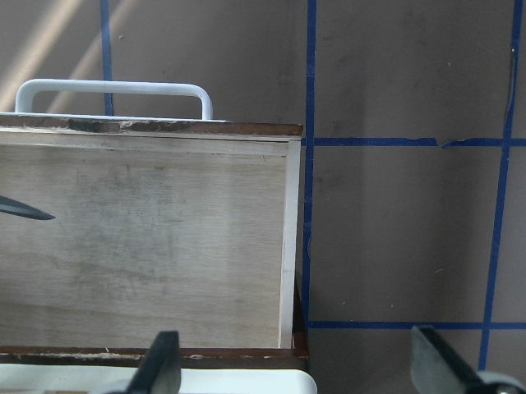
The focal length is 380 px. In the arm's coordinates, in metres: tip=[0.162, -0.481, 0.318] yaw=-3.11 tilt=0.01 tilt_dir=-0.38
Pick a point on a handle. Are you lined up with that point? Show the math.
Handle: at (31, 86)
Where the gripper would land: (283, 248)
Offset right in the image ~ -0.208 m
Offset up in the image ~ 0.141 m
Image right, in the arm's axes = (cos(yaw), sin(yaw)) = (cos(-3.11), sin(-3.11)) = (-1.000, -0.032)
Image up, in the arm's axes = (-sin(yaw), cos(yaw)) = (0.032, -1.000)
Move = offset right * image right + offset up * image up = -0.208 * (-1.000, -0.032) + 0.141 * (0.032, -1.000) = (0.213, -0.134) m
Goal = tip + move = (0.162, -0.481) + (0.213, -0.134) = (0.375, -0.615) m
Distance to move = sqrt(0.213**2 + (-0.134)**2) = 0.252 m
Lined up (within 0.02 m)? 0.252 >= 0.02, so no
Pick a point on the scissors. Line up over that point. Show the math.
Scissors: at (11, 207)
Where the gripper would land: (283, 248)
Offset right in the image ~ -0.206 m
Offset up in the image ~ 0.044 m
Image right, in the arm's axes = (cos(yaw), sin(yaw)) = (cos(-3.11), sin(-3.11)) = (-1.000, -0.032)
Image up, in the arm's axes = (-sin(yaw), cos(yaw)) = (0.032, -1.000)
Move = offset right * image right + offset up * image up = -0.206 * (-1.000, -0.032) + 0.044 * (0.032, -1.000) = (0.207, -0.037) m
Goal = tip + move = (0.162, -0.481) + (0.207, -0.037) = (0.369, -0.518) m
Distance to move = sqrt(0.207**2 + (-0.037)**2) = 0.210 m
Lined up before the move (within 0.02 m)? 0.210 >= 0.02, so no
